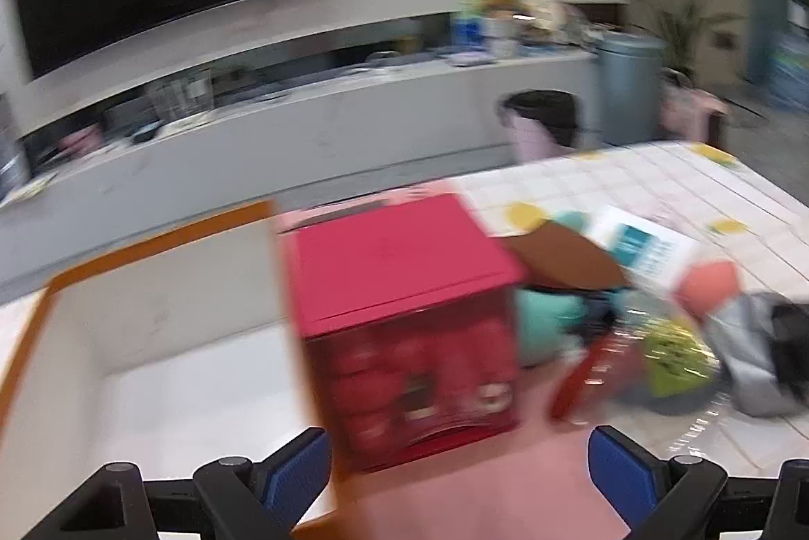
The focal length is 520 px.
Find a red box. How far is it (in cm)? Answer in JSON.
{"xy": [404, 307], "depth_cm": 25.5}
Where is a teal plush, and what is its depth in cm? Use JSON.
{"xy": [544, 316], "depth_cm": 35.0}
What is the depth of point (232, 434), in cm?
34.1
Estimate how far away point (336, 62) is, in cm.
172.0
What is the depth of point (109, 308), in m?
0.36
